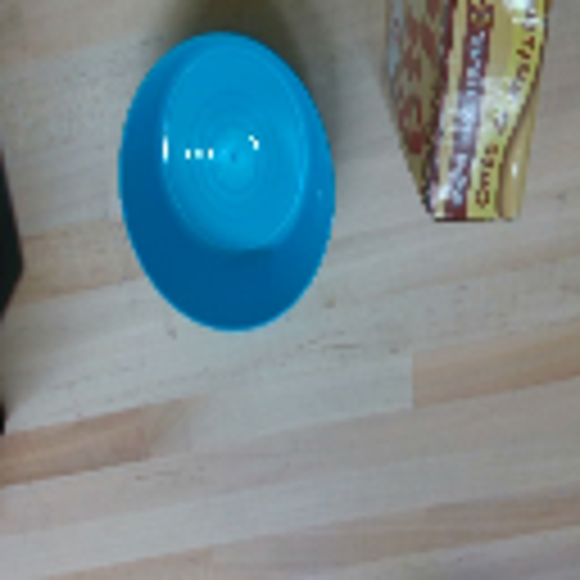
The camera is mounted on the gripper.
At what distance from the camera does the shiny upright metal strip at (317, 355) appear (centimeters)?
No shiny upright metal strip in view, so I can't say.
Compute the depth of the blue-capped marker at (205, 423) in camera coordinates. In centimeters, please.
I can't see the blue-capped marker here.
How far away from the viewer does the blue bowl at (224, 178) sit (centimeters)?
40.2 cm
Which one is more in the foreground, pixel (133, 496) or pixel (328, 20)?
pixel (328, 20)
